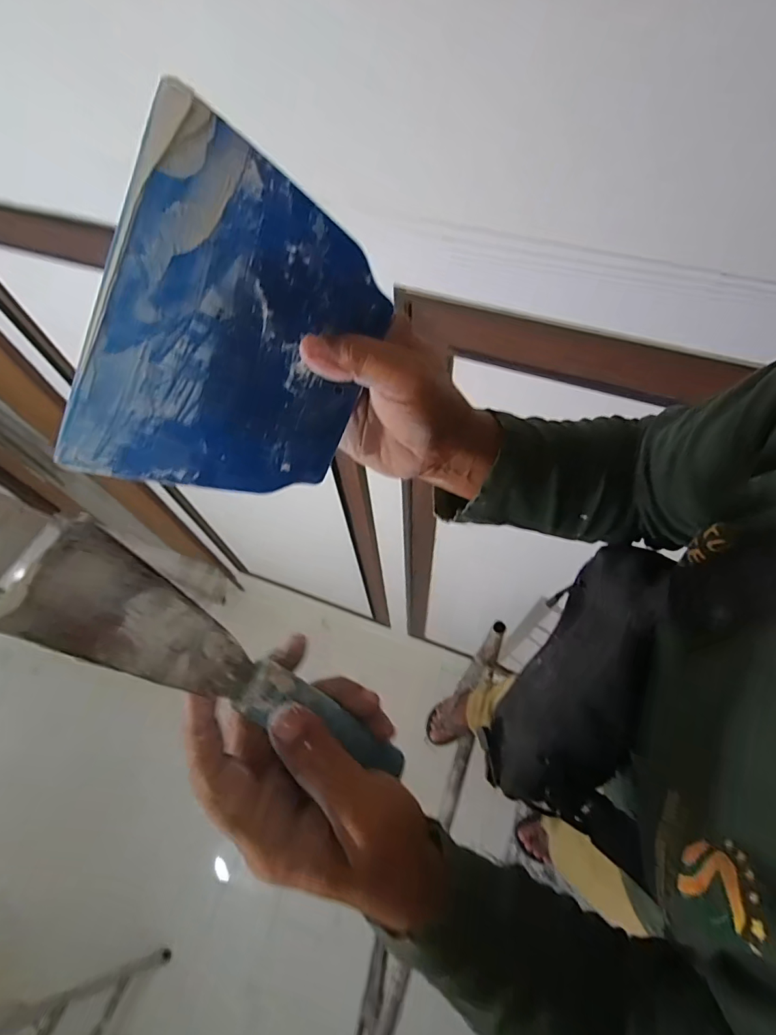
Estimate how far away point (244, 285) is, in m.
0.231
